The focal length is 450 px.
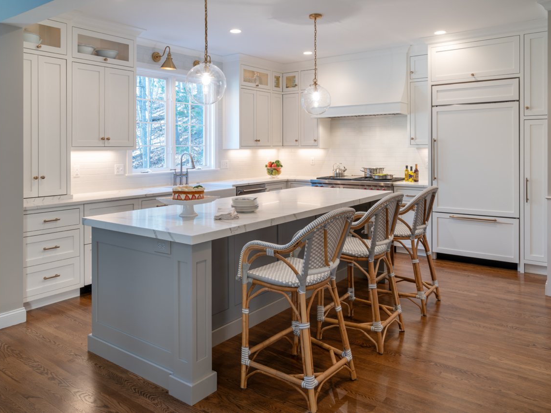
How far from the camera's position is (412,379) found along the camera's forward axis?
2604 millimetres

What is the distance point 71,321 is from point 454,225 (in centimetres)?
416

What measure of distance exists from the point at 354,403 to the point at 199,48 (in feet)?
15.8

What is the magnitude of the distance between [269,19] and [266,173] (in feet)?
10.0

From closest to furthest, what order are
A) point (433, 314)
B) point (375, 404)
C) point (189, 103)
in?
point (375, 404), point (433, 314), point (189, 103)

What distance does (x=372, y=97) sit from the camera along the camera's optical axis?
598 centimetres

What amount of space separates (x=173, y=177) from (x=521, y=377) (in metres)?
4.35

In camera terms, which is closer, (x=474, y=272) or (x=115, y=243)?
(x=115, y=243)

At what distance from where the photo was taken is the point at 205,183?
5.92 m

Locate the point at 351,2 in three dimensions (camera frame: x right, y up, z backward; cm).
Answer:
(69, 184, -409)

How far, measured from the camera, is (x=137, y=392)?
8.20 ft

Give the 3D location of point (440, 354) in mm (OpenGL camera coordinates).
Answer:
(1061, -955, -2927)

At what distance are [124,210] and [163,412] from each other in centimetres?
268

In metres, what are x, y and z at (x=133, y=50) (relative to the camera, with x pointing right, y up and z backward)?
(-1.51, 1.67, -4.86)

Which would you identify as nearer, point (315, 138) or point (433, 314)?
point (433, 314)

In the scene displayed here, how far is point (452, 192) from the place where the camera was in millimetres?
5326

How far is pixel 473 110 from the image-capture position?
5.12m

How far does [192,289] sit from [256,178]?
181 inches

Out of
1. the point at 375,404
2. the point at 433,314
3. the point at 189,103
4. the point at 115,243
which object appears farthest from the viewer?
the point at 189,103

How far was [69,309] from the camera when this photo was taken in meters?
3.86

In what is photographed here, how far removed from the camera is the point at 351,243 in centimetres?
333

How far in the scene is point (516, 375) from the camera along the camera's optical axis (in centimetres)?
264
